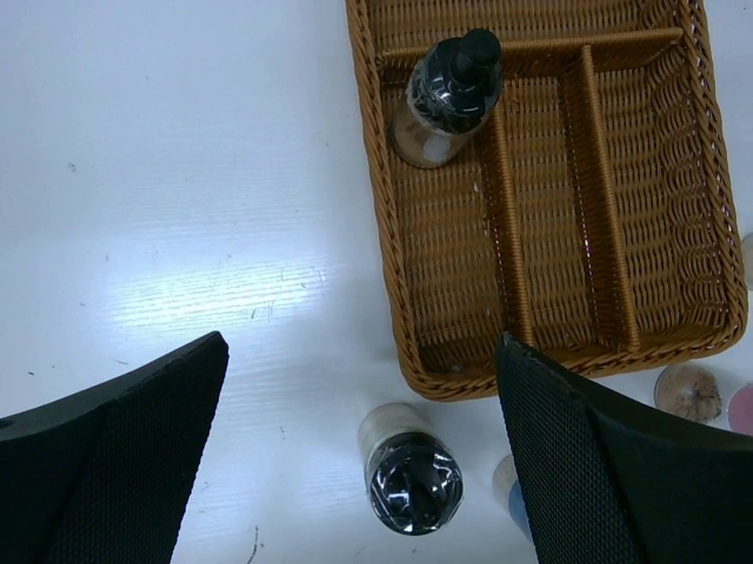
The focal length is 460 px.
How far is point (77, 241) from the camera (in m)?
0.381
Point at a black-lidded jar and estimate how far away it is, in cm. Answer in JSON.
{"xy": [414, 481], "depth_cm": 29.3}
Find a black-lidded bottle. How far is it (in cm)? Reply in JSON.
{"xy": [453, 91], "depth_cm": 29.3}
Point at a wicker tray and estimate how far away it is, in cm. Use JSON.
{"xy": [577, 232], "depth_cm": 41.7}
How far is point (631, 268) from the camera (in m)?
0.421
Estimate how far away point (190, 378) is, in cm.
12.0
